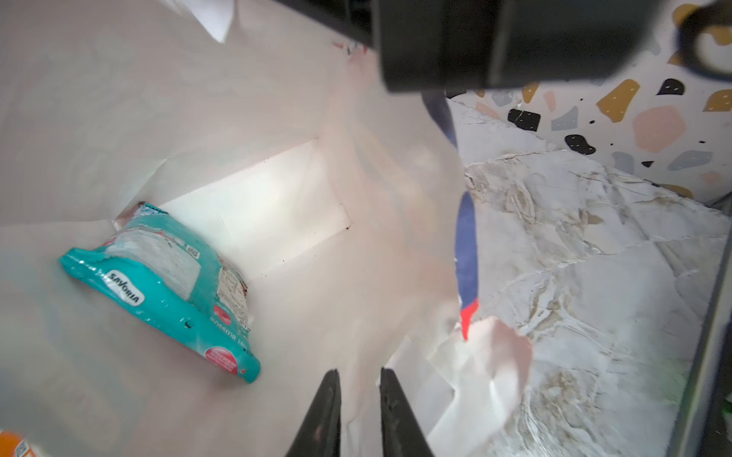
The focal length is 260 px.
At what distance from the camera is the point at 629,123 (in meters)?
0.39

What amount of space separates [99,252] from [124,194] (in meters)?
0.07

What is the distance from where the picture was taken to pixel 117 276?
0.492ft

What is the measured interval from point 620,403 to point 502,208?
8.56 inches

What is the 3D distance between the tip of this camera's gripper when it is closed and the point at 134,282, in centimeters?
15.1

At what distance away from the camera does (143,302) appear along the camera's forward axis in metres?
0.16

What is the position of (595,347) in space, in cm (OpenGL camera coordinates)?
(23.2, -9.8, -25.2)

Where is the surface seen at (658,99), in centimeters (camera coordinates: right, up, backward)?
(41.3, 18.4, -35.7)

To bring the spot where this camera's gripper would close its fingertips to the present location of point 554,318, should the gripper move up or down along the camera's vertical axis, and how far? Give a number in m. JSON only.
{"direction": "down", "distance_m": 0.026}

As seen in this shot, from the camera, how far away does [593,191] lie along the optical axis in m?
0.35

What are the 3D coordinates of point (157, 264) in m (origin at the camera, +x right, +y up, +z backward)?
(-0.138, -0.015, -0.173)

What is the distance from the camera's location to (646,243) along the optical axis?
30.7 centimetres

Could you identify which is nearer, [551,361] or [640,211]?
[551,361]

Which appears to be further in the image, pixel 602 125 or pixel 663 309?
pixel 602 125

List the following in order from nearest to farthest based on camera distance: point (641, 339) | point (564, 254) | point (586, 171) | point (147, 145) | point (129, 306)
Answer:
1. point (129, 306)
2. point (147, 145)
3. point (641, 339)
4. point (564, 254)
5. point (586, 171)

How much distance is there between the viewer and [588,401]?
0.23 meters

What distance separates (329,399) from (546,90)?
0.57 m

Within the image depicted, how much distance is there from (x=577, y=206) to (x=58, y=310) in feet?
1.63

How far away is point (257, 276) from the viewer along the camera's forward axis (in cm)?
31.4

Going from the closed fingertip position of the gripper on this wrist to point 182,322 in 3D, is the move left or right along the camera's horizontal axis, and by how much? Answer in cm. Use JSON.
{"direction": "left", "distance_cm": 11.7}

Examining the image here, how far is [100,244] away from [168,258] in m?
0.05

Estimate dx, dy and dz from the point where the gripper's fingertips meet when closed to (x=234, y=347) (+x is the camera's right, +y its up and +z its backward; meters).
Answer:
(-0.095, -0.025, -0.100)

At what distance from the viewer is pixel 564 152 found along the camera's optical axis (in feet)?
1.30

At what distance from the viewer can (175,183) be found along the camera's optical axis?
0.775 ft

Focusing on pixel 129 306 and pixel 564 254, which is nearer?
pixel 129 306

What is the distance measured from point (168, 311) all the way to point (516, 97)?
59.0 cm

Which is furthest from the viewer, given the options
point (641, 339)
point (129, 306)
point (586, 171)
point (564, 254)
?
point (586, 171)
